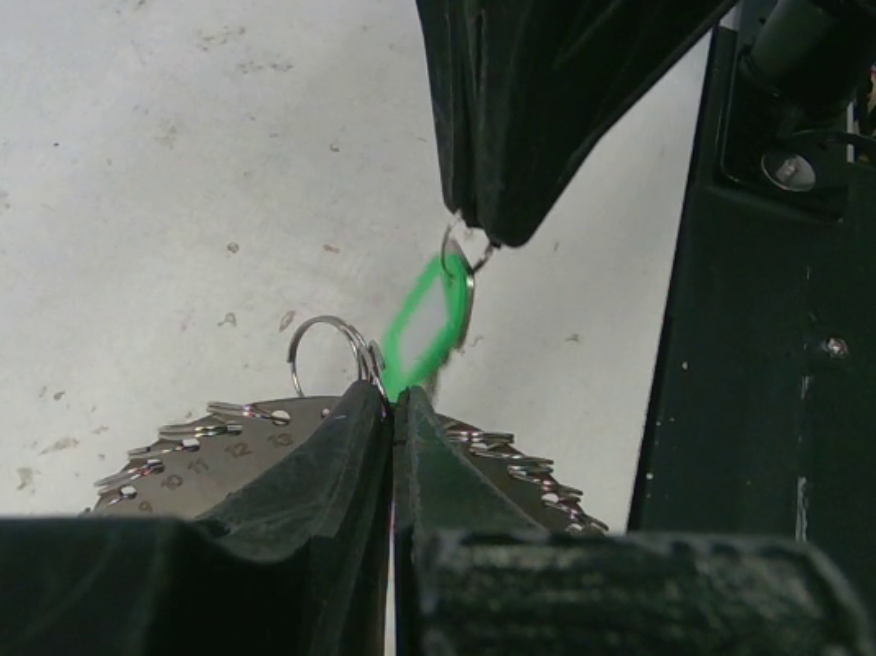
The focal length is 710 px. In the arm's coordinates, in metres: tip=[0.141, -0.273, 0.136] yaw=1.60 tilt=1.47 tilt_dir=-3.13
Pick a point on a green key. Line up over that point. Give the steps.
Green key: pixel (426, 324)
Going straight down, the gripper lands at: (354, 553)
Offset right in the image ≈ 0.006 m
Offset up in the image ≈ 0.017 m
Image right, in the arm's axes = (cos(yaw), sin(yaw)) = (cos(1.60), sin(1.60)) = (-0.029, 1.000)
Image up, in the arm's axes = (-sin(yaw), cos(yaw)) = (-1.000, -0.029)
Move = offset right × image right + offset up × image up = 0.006 × (-0.029, 1.000) + 0.017 × (-1.000, -0.029) = (-0.017, 0.006) m
New position = tip + move = (0.141, -0.273) + (-0.017, 0.006) = (0.124, -0.267) m
Distance to move = √((-0.017)² + 0.006²) = 0.018 m
Lined up before moving (within 0.02 m)? 0.018 < 0.02, so yes
